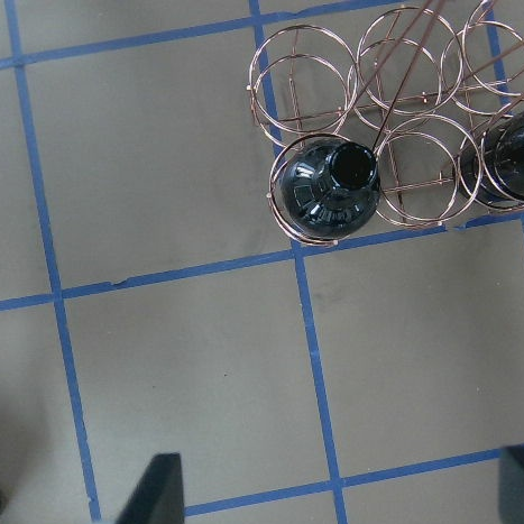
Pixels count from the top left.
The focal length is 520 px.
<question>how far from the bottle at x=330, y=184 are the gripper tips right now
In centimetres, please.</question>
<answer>About 15.9 centimeters</answer>
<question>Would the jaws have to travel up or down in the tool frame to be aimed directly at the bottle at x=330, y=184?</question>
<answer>Up</answer>
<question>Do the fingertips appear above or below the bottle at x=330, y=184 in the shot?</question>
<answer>Below</answer>
